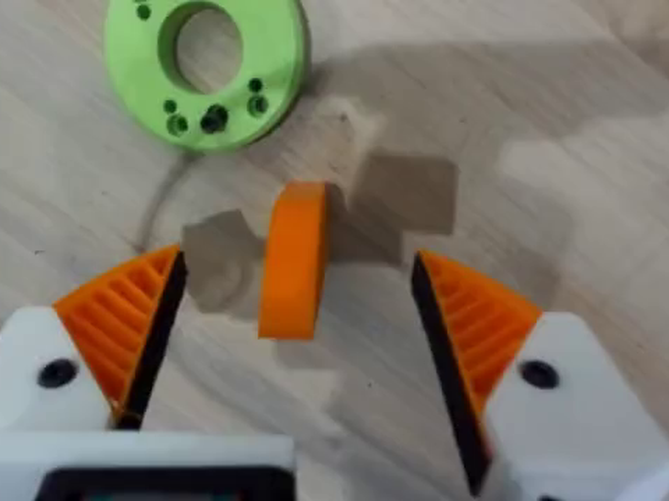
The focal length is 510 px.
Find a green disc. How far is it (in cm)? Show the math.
Location: (206, 123)
Opposite edges: (110, 75), (303, 75)
Apparent size = 303 - 110 = 193 px
True size ≈ 8.6 cm
Depth = focal length · true size / apparent size = 510 · 8.6 / 193 = 22.7 cm
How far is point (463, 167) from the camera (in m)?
0.238
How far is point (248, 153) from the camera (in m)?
0.249
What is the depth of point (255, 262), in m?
0.265
